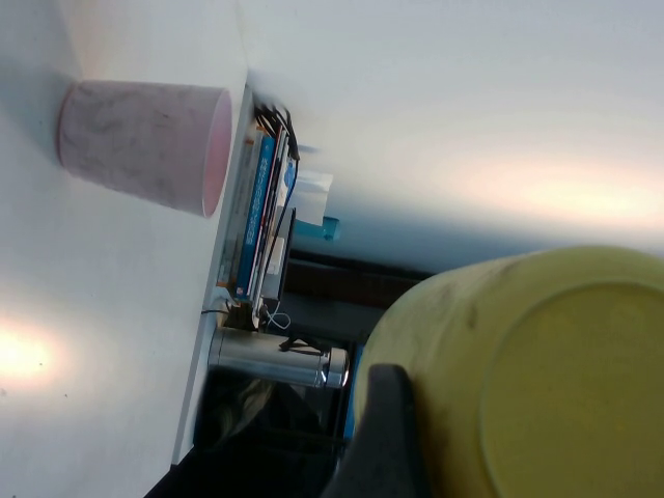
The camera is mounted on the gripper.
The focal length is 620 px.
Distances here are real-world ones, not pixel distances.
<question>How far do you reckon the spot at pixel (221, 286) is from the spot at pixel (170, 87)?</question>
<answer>It comes to 63.0 cm.</answer>
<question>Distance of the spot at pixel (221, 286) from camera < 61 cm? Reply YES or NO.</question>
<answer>NO</answer>
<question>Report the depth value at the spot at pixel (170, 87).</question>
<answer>Approximately 35.8 cm.</answer>
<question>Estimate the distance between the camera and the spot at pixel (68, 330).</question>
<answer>41.7 cm or so.</answer>
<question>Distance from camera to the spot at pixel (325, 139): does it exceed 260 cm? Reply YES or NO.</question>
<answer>NO</answer>
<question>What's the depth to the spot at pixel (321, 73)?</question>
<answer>83.9 cm or so.</answer>
